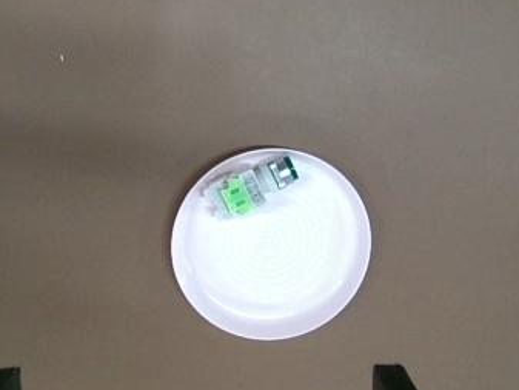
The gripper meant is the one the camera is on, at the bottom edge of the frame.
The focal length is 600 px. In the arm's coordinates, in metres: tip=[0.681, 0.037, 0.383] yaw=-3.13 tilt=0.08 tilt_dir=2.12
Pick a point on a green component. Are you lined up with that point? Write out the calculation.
Green component: pixel (236, 196)
Spot straight below the gripper: (204, 148)
Gap right in the picture ≈ 0.028 m
Gap up in the picture ≈ -0.038 m
Picture right, in the arm's axes = (cos(yaw), sin(yaw)) = (cos(-3.13), sin(-3.13)) = (-1.000, -0.012)
Picture up, in the arm's axes = (-sin(yaw), cos(yaw)) = (0.012, -1.000)
Move = gap right × picture right + gap up × picture up = 0.028 × (-1.000, -0.012) + (-0.038) × (0.012, -1.000) = (-0.028, 0.038) m
Goal = tip + move = (0.681, 0.037) + (-0.028, 0.038) = (0.653, 0.075) m
Length of the move = √((-0.028)² + 0.038²) = 0.047 m
Lined up (within 0.02 m)? 0.047 ≥ 0.02, so no
